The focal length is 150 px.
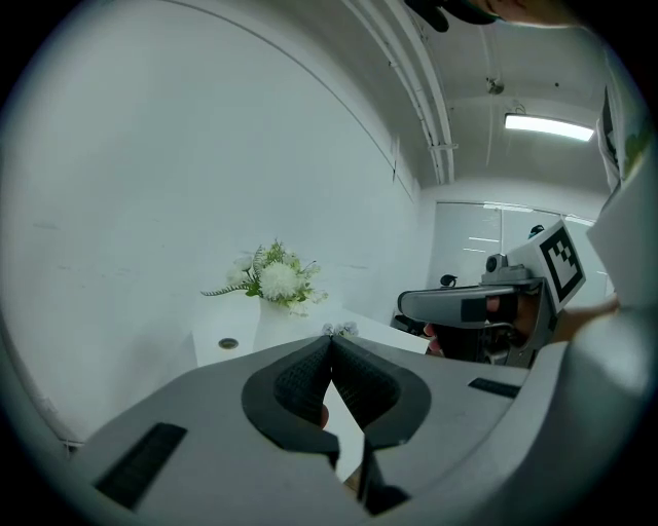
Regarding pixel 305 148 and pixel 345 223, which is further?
pixel 345 223

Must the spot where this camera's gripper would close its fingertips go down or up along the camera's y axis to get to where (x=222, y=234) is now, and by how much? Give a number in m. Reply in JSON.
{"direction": "up", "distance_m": 0.160}

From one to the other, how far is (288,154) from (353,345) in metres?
0.845

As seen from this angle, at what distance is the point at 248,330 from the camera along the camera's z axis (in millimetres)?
632

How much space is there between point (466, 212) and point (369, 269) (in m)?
2.721

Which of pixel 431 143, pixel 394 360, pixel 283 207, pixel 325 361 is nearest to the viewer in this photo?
pixel 394 360

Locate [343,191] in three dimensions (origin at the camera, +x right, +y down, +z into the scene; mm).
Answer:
(104, -488, 1008)

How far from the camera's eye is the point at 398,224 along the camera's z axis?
1876mm

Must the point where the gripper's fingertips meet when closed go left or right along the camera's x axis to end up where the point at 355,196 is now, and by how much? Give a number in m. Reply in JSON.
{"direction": "right", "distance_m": 0.192}

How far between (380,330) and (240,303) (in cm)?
73.9

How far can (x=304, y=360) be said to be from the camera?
7.7 centimetres

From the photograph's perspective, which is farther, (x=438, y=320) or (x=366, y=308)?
(x=366, y=308)

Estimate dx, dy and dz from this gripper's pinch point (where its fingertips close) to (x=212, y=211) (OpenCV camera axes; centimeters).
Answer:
(-43.8, -24.4, 37.1)

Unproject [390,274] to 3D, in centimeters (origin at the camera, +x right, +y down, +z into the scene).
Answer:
(74.5, 14.9, 180.7)

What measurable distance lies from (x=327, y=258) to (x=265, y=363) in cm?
89.7

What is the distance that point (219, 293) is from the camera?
531 millimetres

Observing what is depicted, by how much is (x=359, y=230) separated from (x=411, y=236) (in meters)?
1.707

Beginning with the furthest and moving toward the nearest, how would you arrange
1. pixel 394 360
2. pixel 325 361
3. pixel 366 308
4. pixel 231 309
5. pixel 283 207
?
pixel 366 308 → pixel 283 207 → pixel 231 309 → pixel 325 361 → pixel 394 360

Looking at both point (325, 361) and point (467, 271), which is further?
point (467, 271)

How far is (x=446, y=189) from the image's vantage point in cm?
259.3

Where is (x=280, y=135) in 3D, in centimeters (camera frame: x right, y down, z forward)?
(-23.3, -61.5, 60.6)

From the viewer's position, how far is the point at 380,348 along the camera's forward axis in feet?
0.278

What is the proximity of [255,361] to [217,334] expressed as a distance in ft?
2.176

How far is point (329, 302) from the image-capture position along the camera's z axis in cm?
102.7

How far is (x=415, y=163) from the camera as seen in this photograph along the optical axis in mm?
2620

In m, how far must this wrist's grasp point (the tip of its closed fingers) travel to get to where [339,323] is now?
0.787

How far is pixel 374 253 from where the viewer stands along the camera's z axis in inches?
56.71
